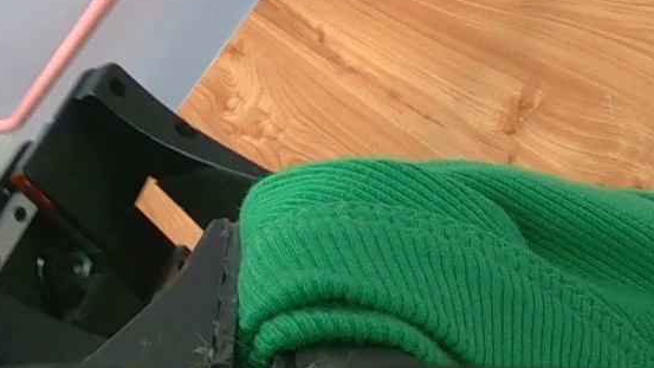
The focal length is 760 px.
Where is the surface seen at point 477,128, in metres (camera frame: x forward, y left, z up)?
(0.492, -0.094, 0.036)

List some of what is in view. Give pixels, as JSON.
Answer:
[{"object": "bare pink hanger", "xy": [54, 75]}, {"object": "green fabric", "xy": [587, 269]}]

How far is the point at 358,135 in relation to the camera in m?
0.555

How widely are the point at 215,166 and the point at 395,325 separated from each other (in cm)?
22.7

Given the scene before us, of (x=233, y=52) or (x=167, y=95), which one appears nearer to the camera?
(x=233, y=52)

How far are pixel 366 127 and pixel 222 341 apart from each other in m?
0.472

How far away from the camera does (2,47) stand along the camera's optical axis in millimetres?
682

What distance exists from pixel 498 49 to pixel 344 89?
12.7cm

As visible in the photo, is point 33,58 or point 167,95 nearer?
point 33,58

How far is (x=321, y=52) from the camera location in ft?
2.041

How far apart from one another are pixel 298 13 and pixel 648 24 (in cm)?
30.7

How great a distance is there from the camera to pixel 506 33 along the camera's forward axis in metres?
0.509

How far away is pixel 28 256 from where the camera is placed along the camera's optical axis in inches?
10.57

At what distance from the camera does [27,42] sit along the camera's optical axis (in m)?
0.691

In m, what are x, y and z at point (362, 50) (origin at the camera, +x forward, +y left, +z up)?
(0.591, -0.026, 0.104)

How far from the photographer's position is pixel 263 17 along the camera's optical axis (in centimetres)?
69.7

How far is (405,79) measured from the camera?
0.550 meters
